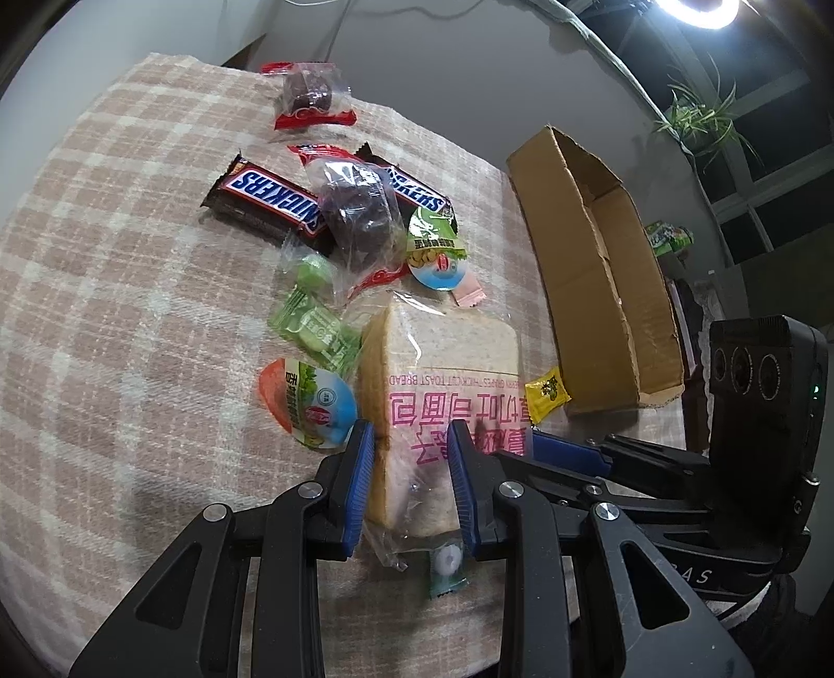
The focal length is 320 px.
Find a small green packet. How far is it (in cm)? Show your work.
Pixel: (305, 321)
Opposite edges: (283, 305), (354, 362)
Size in the image = sqrt((354 - 283)**2 + (362 - 305)**2) = 91 px
Physical size ~ 4.3 cm
Distance = focal length * physical size / size in the image = 320 * 4.3 / 91 = 15.1 cm
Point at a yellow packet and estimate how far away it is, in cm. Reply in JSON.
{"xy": [546, 394], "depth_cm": 20.5}
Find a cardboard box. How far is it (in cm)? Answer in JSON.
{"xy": [600, 274], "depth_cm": 19.0}
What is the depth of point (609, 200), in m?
0.318
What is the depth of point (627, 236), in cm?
30.6
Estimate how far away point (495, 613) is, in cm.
14.9
